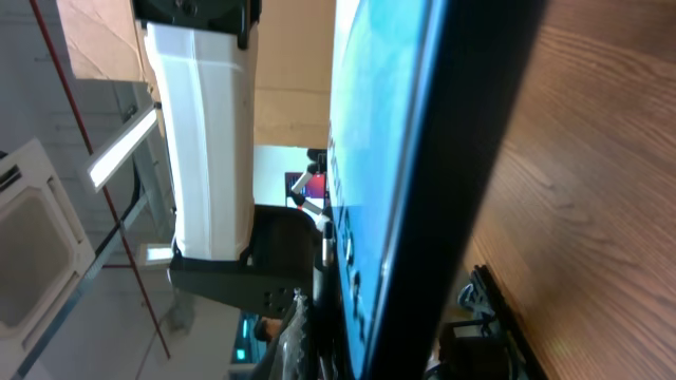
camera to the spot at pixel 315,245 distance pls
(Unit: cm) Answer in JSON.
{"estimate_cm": 32.3}
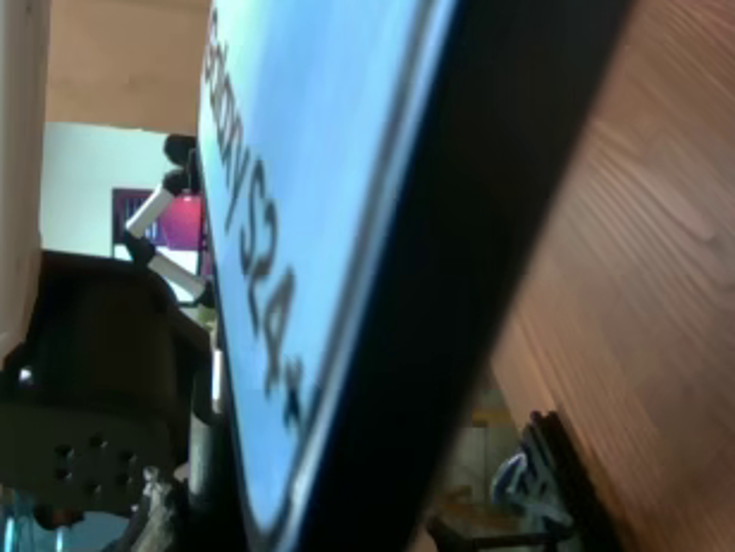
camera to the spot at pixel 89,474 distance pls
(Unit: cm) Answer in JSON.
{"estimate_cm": 27.9}
